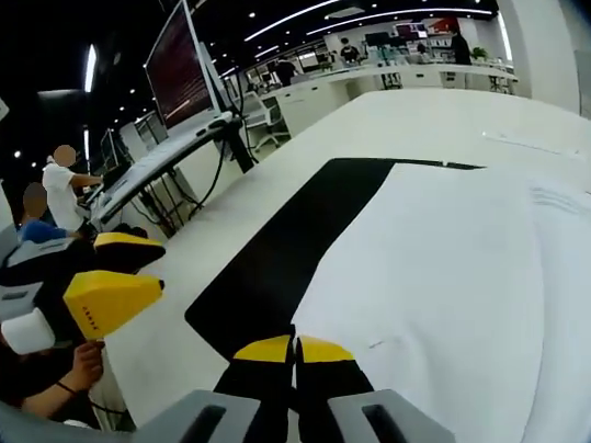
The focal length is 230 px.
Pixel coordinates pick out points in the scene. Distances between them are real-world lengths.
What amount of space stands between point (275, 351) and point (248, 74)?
6083mm

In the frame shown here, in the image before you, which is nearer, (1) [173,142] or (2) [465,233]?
(2) [465,233]

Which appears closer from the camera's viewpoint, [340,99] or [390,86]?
[340,99]

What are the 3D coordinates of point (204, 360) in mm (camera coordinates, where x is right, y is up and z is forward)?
(-74, -111, 153)

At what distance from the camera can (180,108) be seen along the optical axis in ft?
1.310

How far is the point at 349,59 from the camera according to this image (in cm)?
444.9

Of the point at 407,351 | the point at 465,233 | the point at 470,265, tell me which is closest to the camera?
the point at 407,351

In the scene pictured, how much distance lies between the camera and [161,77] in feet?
1.273

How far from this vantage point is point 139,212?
54.80 inches

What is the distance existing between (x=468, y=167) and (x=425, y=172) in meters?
0.067

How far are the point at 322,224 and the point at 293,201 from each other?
74 mm

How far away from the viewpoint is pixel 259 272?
0.216 meters

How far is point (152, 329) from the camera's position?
197 mm

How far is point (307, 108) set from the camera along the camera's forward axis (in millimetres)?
2391

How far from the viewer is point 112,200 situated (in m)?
0.251

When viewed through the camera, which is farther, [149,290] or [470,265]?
[470,265]

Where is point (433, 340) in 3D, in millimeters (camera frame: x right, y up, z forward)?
(83, -69, 106)

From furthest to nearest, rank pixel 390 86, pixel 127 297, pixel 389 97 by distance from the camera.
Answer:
pixel 390 86 > pixel 389 97 > pixel 127 297

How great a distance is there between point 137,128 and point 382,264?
611.9cm

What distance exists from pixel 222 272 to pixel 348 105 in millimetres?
713

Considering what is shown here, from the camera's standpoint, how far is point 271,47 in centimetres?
455.4

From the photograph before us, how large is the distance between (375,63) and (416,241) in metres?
5.593

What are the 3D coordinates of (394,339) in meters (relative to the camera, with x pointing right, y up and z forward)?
(0.061, -0.071, 0.119)
